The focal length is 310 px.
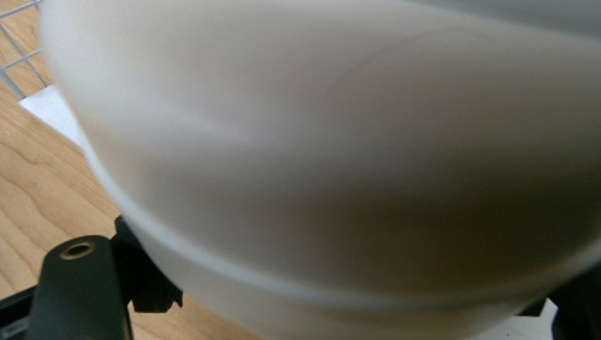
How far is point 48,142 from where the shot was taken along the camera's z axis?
0.677ft

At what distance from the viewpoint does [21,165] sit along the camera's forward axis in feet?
0.638

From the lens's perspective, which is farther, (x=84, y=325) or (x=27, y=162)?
(x=27, y=162)

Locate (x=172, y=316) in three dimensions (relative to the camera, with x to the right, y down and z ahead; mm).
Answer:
(-57, 65, 136)

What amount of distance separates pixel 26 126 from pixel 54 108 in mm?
33

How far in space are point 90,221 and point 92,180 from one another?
30 mm

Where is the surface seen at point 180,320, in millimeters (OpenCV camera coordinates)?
(-53, 67, 136)

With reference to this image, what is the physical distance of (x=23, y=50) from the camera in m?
0.281

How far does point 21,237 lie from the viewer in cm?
16.2

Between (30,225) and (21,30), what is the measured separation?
0.252 metres

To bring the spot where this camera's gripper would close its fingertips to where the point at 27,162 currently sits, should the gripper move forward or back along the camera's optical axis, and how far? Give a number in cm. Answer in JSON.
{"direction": "forward", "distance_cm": 8.4}

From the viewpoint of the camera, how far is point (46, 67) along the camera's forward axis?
0.263m

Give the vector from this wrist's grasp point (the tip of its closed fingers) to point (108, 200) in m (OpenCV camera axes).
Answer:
(-0.119, 0.011, 0.064)

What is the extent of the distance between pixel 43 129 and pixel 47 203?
0.071 m

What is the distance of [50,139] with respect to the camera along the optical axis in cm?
20.8

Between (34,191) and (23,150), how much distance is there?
42 mm

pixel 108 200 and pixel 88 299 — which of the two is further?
pixel 108 200

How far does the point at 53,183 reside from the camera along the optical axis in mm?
185

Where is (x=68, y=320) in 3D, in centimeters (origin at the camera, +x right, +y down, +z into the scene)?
(-3.5, 2.3, 4.7)

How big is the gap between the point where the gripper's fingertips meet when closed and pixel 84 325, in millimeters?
80

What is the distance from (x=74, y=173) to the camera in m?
0.189

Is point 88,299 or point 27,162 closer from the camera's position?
point 88,299

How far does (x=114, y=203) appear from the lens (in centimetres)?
17.5

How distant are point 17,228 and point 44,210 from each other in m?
0.014
